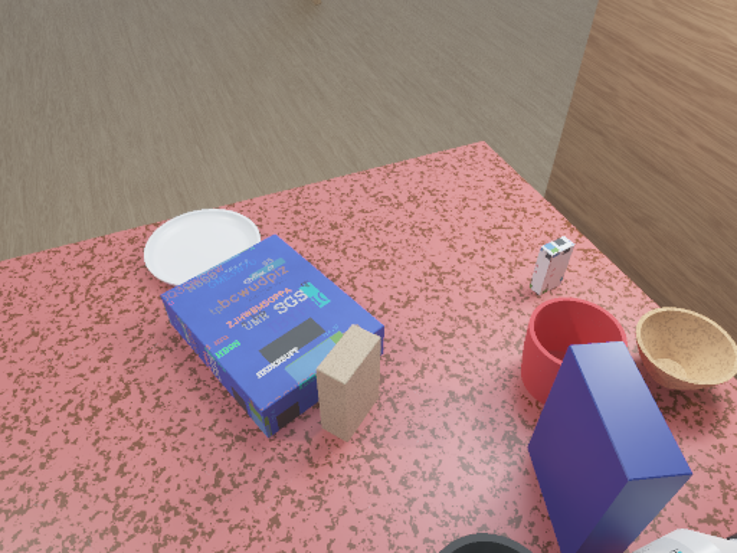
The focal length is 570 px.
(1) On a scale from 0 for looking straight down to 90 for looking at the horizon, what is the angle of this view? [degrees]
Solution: 45
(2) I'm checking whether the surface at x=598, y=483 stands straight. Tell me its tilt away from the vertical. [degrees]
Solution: 0
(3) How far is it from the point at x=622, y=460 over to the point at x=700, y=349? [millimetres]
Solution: 271
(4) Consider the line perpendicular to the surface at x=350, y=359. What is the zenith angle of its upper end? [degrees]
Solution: 1
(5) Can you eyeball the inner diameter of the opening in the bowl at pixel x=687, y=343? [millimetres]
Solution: 80
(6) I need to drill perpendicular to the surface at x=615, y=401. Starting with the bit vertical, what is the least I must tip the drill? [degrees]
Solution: 0
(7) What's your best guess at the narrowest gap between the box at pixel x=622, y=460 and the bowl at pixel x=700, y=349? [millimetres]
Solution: 91
